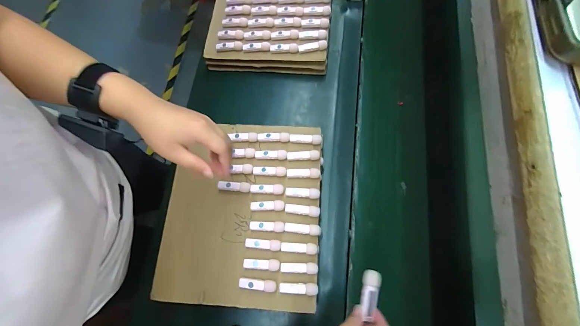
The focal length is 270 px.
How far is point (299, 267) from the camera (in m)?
0.469
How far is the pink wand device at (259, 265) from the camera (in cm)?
47.9
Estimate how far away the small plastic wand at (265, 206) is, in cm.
51.6
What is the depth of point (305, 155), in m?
0.534
